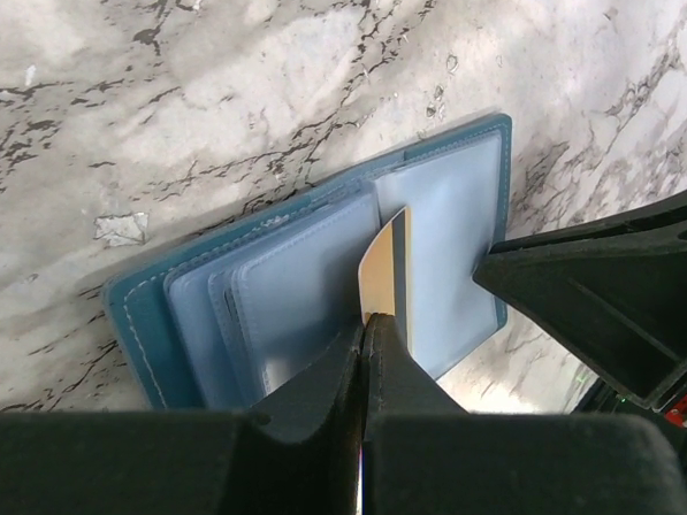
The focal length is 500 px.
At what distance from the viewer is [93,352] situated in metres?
0.124

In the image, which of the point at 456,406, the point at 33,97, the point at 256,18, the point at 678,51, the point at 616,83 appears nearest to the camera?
the point at 456,406

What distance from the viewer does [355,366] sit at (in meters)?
0.101

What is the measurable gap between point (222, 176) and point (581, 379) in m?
0.312

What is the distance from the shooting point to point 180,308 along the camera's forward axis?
12.6 cm

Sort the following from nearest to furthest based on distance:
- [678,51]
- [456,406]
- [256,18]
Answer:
[456,406], [256,18], [678,51]

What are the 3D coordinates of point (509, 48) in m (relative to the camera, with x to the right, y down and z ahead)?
(0.066, -0.083, 0.192)

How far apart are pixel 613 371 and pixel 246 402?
0.436ft

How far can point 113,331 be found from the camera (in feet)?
0.412

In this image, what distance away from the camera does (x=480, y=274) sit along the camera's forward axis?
201 mm

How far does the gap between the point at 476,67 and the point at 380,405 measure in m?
0.147

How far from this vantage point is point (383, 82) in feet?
0.517

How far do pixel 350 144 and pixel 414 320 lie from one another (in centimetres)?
7.6

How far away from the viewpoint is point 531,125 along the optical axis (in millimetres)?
216

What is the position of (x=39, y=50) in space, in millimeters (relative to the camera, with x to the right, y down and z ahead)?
(-58, -40, 102)

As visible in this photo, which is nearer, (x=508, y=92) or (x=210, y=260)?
(x=210, y=260)

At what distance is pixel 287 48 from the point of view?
13.4 centimetres

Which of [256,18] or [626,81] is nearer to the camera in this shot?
[256,18]

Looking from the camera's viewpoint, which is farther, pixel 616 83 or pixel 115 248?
pixel 616 83

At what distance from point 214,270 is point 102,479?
9.9 cm

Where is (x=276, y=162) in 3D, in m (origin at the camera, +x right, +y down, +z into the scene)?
(-0.018, -0.026, 0.141)

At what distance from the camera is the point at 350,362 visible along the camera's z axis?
0.335 ft

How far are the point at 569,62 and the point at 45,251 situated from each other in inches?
8.62
